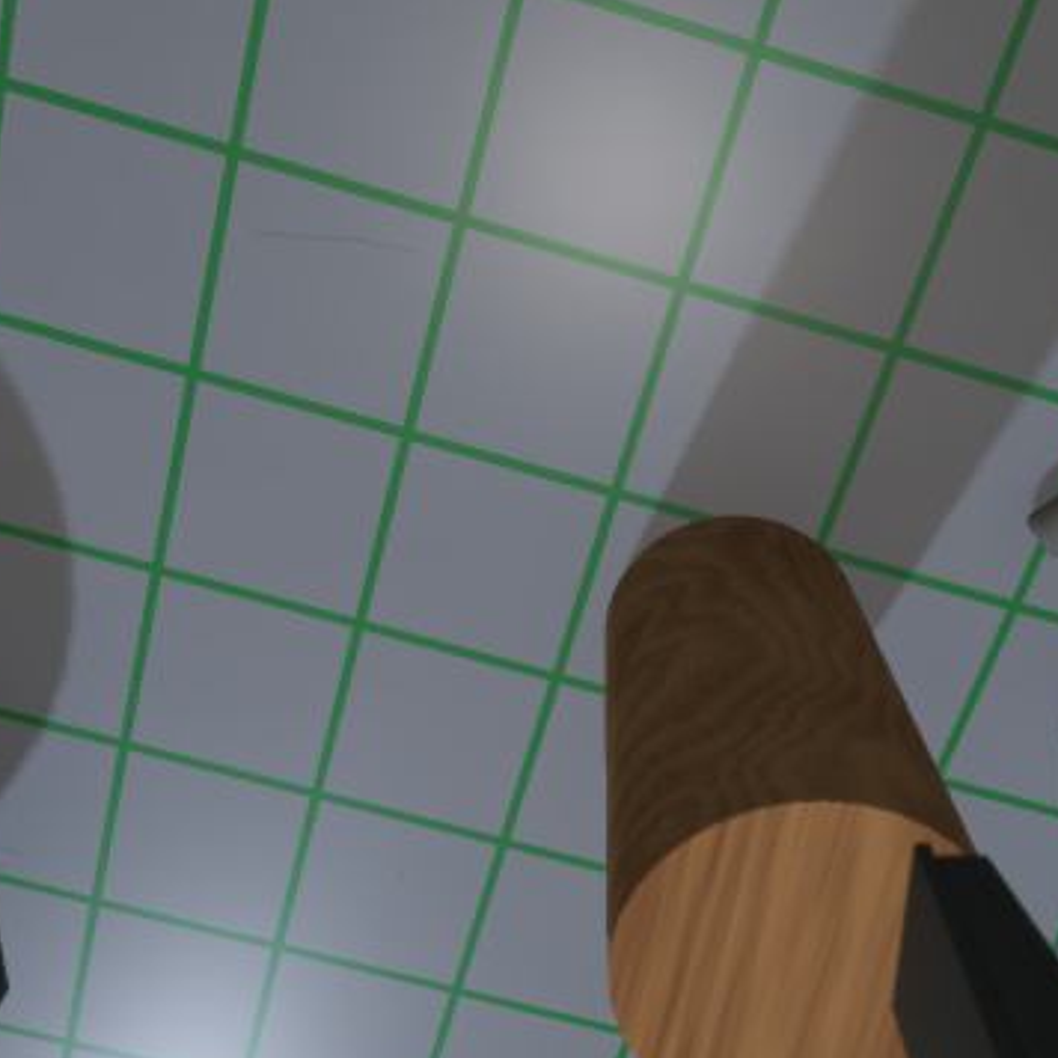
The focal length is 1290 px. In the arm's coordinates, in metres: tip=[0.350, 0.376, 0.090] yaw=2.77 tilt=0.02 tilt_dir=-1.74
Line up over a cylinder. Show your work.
Cylinder: pixel (759, 827)
Where the gripper would land: (526, 467)
Error right in the picture ≈ 0.027 m
Error up in the picture ≈ -0.010 m
Picture right, in the arm's axes = (cos(yaw), sin(yaw)) = (cos(2.77), sin(2.77)) = (-0.932, 0.363)
Picture up, in the arm's axes = (-sin(yaw), cos(yaw)) = (-0.363, -0.932)
Move = error right × picture right + error up × picture up = 0.027 × (-0.932, 0.363) + (-0.010) × (-0.363, -0.932) = (-0.022, 0.019) m
New position = tip + move = (0.350, 0.376) + (-0.022, 0.019) = (0.328, 0.395) m
Length of the move = √((-0.022)² + 0.019²) = 0.029 m
Already lined up (within 0.02 m)? 0.029 ≥ 0.02, so no
